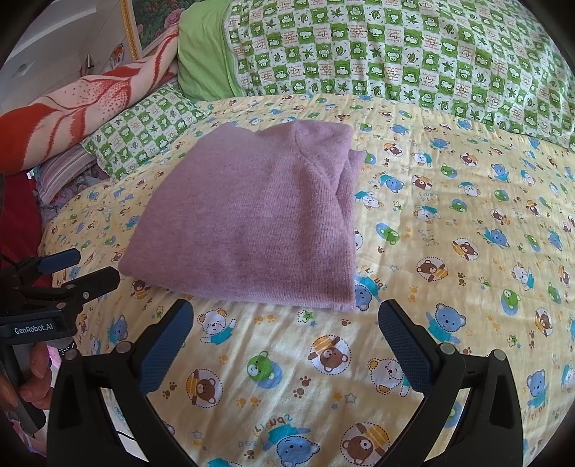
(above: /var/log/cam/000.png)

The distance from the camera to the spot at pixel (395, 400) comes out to 10.6 centimetres.
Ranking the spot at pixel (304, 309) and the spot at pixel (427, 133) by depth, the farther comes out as the spot at pixel (427, 133).
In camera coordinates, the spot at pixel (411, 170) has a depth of 28.0 centimetres.
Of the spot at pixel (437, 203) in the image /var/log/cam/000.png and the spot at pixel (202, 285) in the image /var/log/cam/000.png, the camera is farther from the spot at pixel (437, 203) in the image /var/log/cam/000.png.
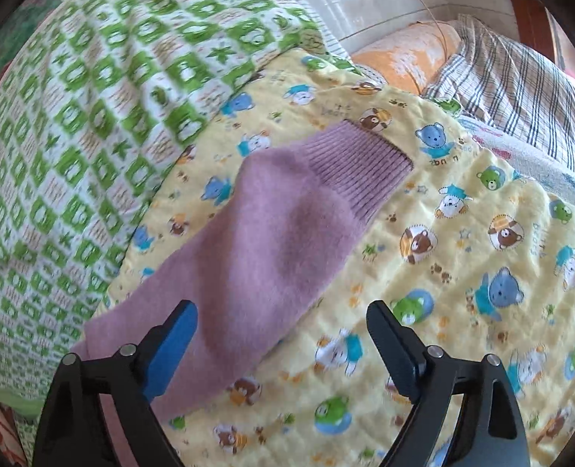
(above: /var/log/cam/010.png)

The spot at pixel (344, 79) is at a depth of 21.9 centimetres.
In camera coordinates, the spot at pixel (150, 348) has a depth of 6.6 centimetres.
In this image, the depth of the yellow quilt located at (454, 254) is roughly 13.4 centimetres.
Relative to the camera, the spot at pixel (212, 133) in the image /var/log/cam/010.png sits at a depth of 24.5 centimetres.
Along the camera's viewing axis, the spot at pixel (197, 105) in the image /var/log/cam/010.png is 22.5 centimetres out.
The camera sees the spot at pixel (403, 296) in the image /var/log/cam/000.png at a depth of 16.4 centimetres.
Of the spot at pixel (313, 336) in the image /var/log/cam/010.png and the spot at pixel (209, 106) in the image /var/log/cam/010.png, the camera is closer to the spot at pixel (313, 336) in the image /var/log/cam/010.png.
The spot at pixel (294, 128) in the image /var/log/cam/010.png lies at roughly 22.4 centimetres from the camera.
